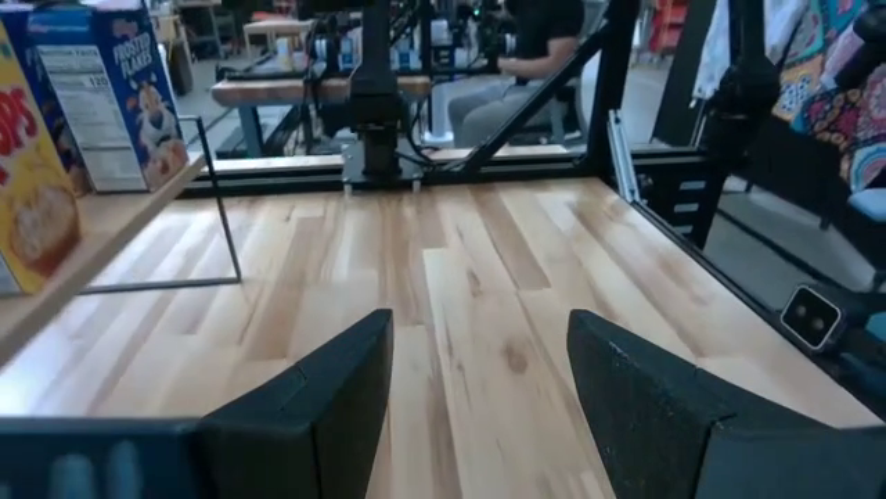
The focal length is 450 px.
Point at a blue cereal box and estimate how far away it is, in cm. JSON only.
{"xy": [93, 39], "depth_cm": 27.9}
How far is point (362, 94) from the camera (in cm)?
64.9
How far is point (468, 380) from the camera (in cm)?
37.2
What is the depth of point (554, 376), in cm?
37.5
